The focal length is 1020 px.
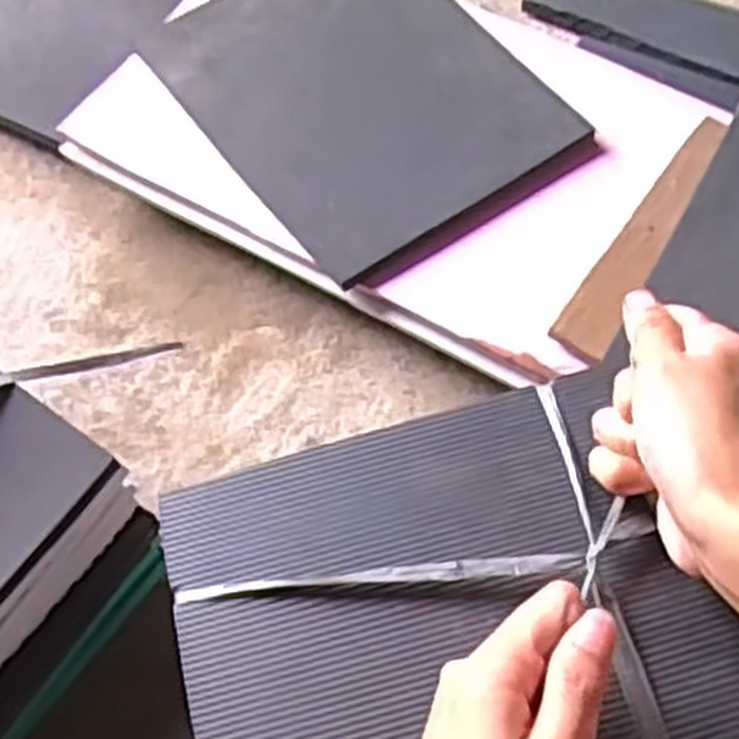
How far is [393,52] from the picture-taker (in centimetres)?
76.9

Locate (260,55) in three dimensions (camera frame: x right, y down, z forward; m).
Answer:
(-0.084, -0.241, 0.778)

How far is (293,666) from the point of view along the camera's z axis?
39.1cm

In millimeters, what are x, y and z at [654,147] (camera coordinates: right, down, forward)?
(204, -159, 728)

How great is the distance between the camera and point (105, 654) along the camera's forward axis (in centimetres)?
59.7

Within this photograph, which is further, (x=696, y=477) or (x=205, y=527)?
(x=205, y=527)

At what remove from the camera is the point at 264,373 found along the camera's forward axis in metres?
0.730

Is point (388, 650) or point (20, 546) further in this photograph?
point (20, 546)

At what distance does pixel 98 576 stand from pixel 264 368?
0.207 m

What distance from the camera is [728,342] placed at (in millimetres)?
375

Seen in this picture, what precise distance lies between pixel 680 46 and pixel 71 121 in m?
0.482

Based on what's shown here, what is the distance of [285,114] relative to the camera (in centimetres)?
75.2

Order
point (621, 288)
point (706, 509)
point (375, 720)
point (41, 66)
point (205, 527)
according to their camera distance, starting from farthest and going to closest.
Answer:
point (41, 66), point (621, 288), point (205, 527), point (375, 720), point (706, 509)

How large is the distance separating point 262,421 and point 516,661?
1.382 feet

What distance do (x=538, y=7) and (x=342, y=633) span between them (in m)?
0.639

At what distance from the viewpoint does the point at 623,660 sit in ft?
1.228

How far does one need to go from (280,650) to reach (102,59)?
60.2 centimetres

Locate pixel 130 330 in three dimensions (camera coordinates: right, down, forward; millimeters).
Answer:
(-177, -29, 755)

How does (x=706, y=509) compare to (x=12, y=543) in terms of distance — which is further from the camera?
(x=12, y=543)

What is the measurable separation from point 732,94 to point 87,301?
499 mm

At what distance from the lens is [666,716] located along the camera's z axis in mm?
370

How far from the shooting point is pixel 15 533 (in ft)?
1.673

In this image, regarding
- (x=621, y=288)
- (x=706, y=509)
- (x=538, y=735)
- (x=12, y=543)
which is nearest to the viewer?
(x=538, y=735)
